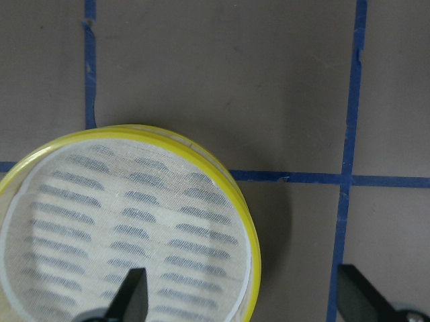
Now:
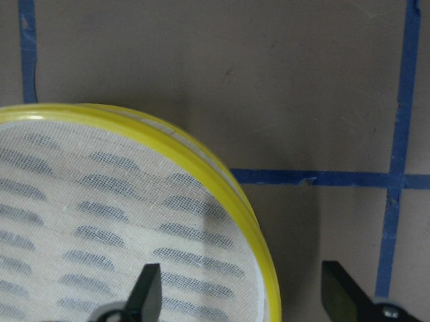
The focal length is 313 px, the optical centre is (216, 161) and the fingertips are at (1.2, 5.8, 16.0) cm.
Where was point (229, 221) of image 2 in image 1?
[228, 205]
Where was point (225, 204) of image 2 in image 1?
[226, 193]
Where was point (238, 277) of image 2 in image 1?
[233, 244]
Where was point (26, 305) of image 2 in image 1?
[86, 263]
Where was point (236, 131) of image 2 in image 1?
[233, 144]
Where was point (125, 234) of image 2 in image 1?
[157, 213]
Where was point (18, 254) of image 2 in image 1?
[82, 227]
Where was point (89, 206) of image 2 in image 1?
[133, 194]
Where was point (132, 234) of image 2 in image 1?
[161, 214]
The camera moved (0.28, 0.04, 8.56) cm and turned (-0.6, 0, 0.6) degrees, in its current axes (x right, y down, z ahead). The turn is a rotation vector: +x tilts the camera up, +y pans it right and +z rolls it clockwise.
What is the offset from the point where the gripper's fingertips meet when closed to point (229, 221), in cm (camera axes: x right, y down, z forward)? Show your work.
In image 1: (228, 205)
Lens distortion: small
With the camera's turn undone = (228, 205) rotated by (0.6, 0, -0.6) degrees = (228, 202)
Disparity in y = 202 − 221 = -19 px
Pixels from centre = 202 − 161 = 41 px
Depth = (focal length × move down − pixels from centre × move ahead) / disparity = (313 × 0.04 − 41 × 8.56) / (-19) = (12.52 − 350.96) / (-19) = -338.44 / (-19) = 17.8 cm
Right of the camera = (x − centre x) × depth / focal length = (229 − 216) × 17.8 / 313 = 0.7 cm
Down from the camera = (y − centre y) × depth / focal length = (221 − 161) × 17.8 / 313 = 3.4 cm
From the fingertips = (right, down, depth) − fingertips = (0.7, 3.4, 17.8) − (1.2, 5.8, 16.0) = (-0.5, -2.4, 1.8) cm
Between the fingers? no
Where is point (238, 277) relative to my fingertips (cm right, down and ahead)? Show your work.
In image 1: (233, 244)
Lens distortion: small
With the camera's turn undone = (233, 244) rotated by (0.6, 0, -0.6) degrees = (234, 240)
Disparity in y = 240 − 277 = -37 px
Pixels from centre = 240 − 161 = 79 px
Depth = (focal length × move down − pixels from centre × move ahead) / disparity = (313 × 0.04 − 79 × 8.56) / (-37) = (12.52 − 676.24) / (-37) = -663.72 / (-37) = 17.9 cm
Right of the camera = (x − centre x) × depth / focal length = (238 − 216) × 17.9 / 313 = 1.3 cm
Down from the camera = (y − centre y) × depth / focal length = (277 − 161) × 17.9 / 313 = 6.6 cm
From the fingertips = (right, down, depth) − fingertips = (1.3, 6.6, 17.9) − (1.2, 5.8, 16.0) = (0.1, 0.8, 1.9) cm
Between the fingers? no
